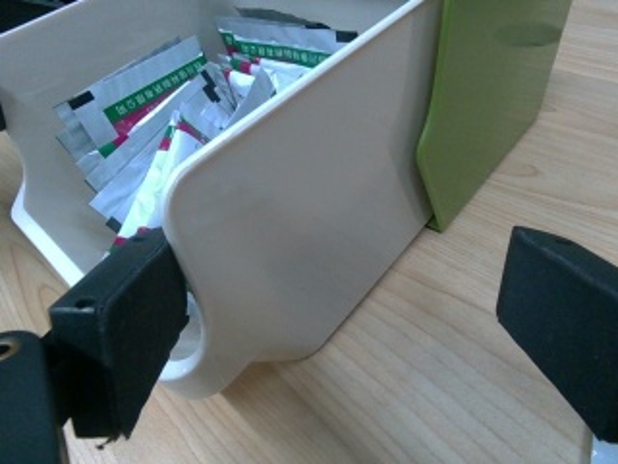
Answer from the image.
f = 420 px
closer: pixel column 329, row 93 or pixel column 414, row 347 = Pixel column 329, row 93
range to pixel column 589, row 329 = 7.4 cm
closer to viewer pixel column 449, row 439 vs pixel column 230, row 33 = Pixel column 449, row 439
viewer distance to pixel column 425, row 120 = 14.7 cm
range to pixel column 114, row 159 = 18.2 cm
